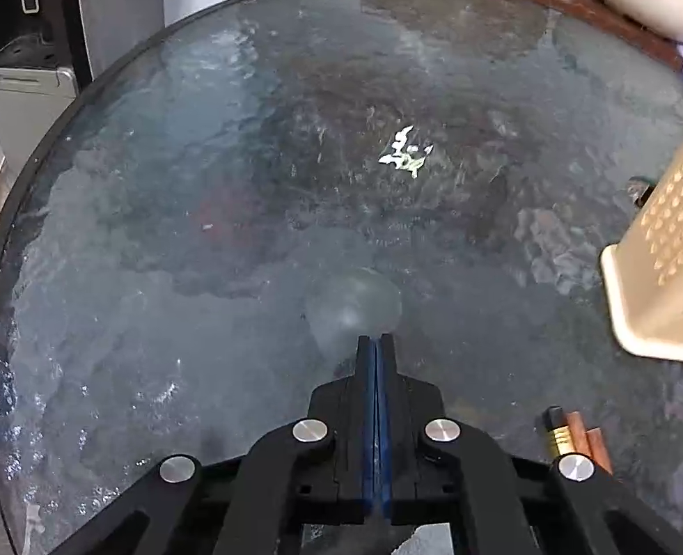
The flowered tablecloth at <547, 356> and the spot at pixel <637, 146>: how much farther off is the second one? not in view
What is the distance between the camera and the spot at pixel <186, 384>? 0.142 m
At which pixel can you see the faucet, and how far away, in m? not in this picture
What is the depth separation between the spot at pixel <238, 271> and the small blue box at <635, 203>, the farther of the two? not in view
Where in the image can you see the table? <309, 159>
